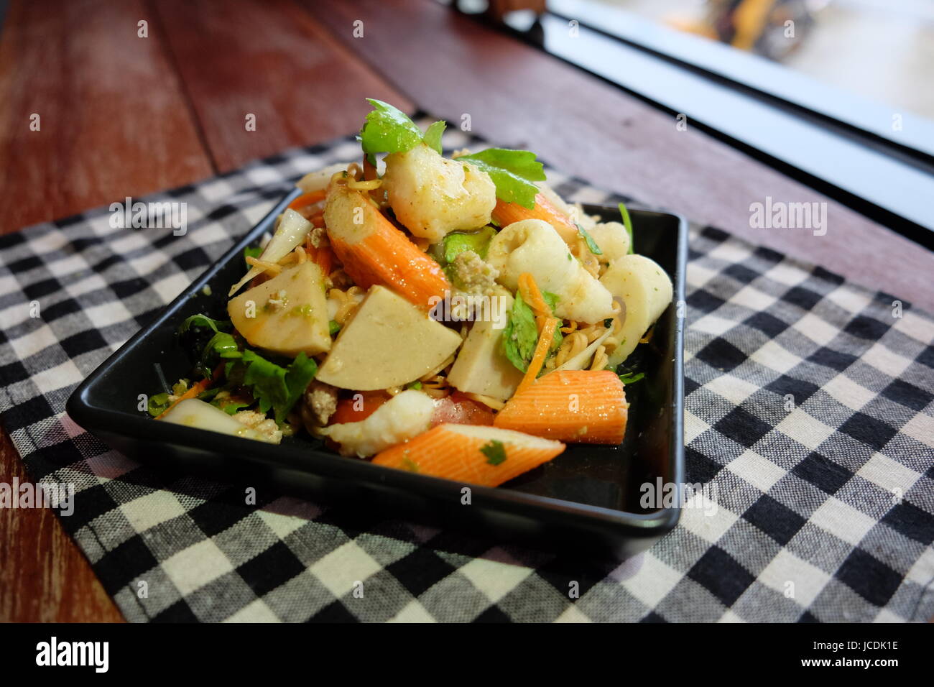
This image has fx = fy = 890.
Question: the seafood salad seen at (x=426, y=317), width
Answer in a sentence.
Answer: It measures about 137 mm.

Question: Along the viewing direction, how far away is the seafood salad seen at (x=426, y=317)? Answer in a sentence.
Answer: It's about 243 mm away.

